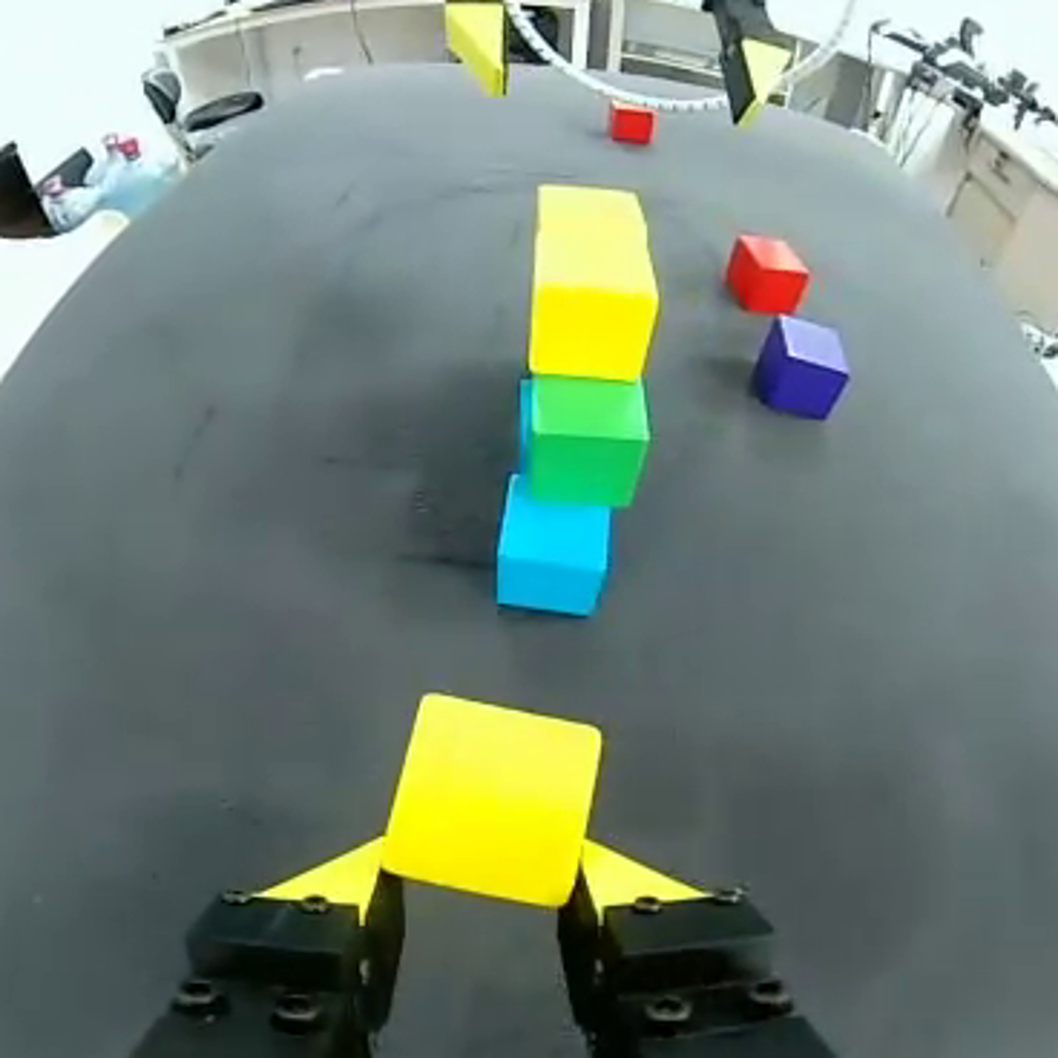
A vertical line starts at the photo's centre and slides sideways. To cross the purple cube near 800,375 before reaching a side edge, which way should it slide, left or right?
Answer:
right
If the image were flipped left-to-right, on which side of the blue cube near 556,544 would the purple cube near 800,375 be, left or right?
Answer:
left
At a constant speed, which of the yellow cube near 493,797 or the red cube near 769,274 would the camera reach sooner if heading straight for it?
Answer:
the yellow cube
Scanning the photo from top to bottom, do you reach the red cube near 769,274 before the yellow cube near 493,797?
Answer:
yes
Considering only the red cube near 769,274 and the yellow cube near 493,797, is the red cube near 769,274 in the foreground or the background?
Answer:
the background
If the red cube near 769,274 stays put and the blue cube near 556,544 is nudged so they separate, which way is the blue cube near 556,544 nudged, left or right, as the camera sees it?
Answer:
left
